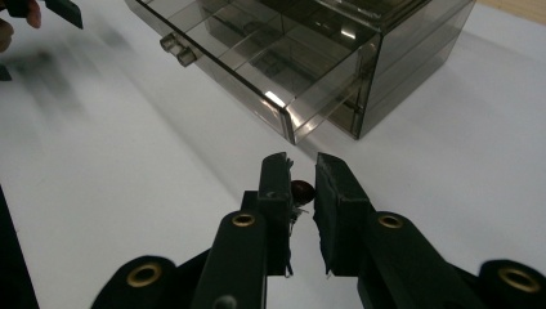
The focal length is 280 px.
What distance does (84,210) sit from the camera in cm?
24.1

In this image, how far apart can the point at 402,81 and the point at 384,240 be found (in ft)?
0.646

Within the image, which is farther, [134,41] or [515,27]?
[134,41]

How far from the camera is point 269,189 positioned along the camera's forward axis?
0.077 m

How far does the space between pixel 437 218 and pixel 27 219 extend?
1.103ft

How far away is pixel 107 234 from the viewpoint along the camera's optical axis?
0.226 metres

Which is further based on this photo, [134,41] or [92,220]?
[134,41]

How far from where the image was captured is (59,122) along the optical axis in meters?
0.301

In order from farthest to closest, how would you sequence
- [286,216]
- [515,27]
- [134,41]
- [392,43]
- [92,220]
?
[134,41] > [515,27] > [92,220] > [392,43] > [286,216]

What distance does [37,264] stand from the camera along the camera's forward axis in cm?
22.1

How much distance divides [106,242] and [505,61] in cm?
39.5

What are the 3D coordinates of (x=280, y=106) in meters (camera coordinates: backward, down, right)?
(-0.141, -0.024, 0.004)

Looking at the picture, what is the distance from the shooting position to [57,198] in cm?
25.0

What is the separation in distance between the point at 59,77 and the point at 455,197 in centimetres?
43.8

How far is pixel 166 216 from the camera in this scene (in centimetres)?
22.8

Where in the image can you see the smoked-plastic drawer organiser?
(303, 63)

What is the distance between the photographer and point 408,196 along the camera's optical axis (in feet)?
0.695

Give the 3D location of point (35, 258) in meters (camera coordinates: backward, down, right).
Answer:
(-0.224, 0.084, -0.191)
